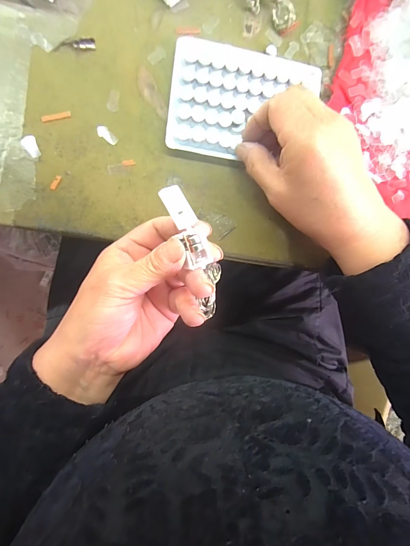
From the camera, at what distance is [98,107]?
23.0 centimetres

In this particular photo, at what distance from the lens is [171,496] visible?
0.124 m

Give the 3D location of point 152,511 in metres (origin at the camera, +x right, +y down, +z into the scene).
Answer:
(-0.023, 0.102, 0.120)

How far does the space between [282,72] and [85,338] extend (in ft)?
0.884

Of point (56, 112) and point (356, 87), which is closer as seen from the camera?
point (56, 112)

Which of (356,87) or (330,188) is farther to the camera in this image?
(356,87)

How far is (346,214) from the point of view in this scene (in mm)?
189

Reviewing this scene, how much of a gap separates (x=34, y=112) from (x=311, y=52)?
0.813 ft

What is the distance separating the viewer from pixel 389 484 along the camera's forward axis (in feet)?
0.435

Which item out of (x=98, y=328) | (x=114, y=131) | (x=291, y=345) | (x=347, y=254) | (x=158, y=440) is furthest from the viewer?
(x=291, y=345)

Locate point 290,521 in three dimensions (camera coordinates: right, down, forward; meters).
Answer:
(0.037, 0.107, 0.121)

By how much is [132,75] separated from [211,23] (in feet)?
0.281

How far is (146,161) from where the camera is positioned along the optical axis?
23.6 centimetres

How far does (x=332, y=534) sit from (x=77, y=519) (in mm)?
110

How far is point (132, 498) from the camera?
12.5cm

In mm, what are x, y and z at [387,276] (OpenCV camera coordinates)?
(123, 2, 189)

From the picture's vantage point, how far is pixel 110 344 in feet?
0.612

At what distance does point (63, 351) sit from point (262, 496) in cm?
14.1

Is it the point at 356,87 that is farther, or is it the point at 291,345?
the point at 291,345

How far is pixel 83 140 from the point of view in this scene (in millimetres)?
227

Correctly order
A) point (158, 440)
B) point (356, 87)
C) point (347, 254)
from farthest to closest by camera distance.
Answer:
point (356, 87) → point (347, 254) → point (158, 440)

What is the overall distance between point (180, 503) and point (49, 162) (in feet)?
0.788

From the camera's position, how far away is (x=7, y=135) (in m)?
0.215
